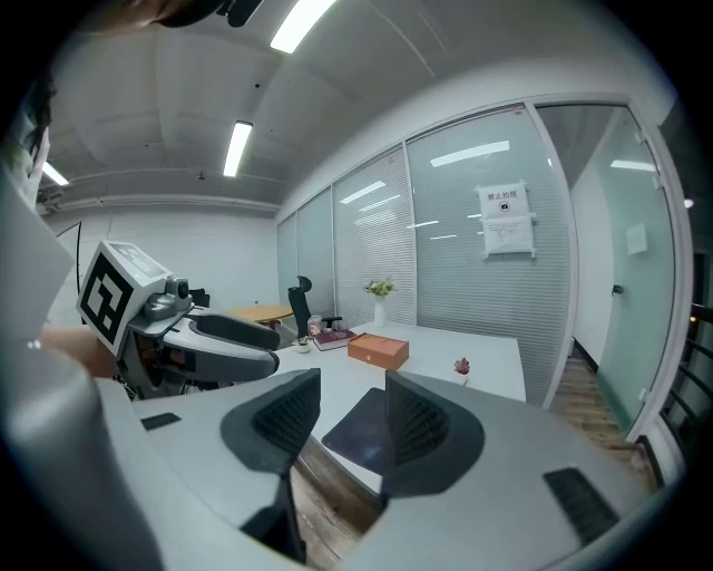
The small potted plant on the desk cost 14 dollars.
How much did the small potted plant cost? 14 dollars
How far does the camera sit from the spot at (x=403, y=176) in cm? roughly 130.2 cm
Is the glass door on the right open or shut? The glass door is open.
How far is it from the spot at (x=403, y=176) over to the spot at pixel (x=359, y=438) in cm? roughly 171.7 cm
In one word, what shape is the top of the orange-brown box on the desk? Rectangular
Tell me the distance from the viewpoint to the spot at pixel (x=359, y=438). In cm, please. roughly 30.7 cm
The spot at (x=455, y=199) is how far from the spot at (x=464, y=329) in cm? roughly 96.2 cm
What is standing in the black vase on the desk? The vase is white; it holds flowers.
